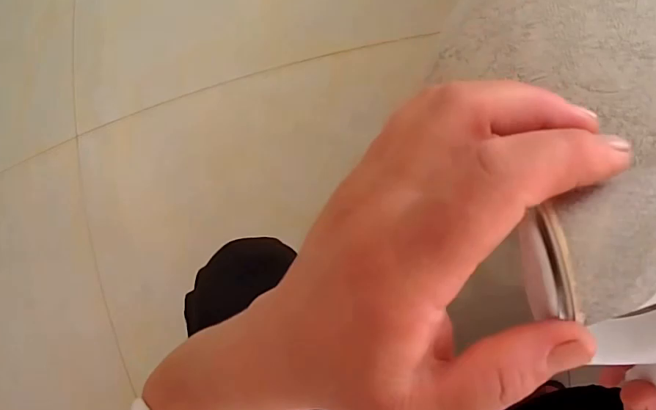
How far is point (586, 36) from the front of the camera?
25.5 centimetres

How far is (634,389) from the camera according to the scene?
0.153 metres

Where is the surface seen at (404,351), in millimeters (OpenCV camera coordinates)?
(20, 40, 115)

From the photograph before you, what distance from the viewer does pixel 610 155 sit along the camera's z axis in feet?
0.333

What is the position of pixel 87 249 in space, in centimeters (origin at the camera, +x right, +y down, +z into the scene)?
(-47.0, 7.9, 77.8)

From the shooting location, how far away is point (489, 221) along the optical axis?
0.334ft

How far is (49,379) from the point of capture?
0.741m

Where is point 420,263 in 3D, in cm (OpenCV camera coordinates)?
(2.3, 1.5, 11.0)

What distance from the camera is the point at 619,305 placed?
0.342 feet

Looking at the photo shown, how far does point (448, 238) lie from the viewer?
10.5 centimetres

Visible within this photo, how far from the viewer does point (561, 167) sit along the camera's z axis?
0.331 feet

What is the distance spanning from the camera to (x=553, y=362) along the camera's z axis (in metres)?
0.107
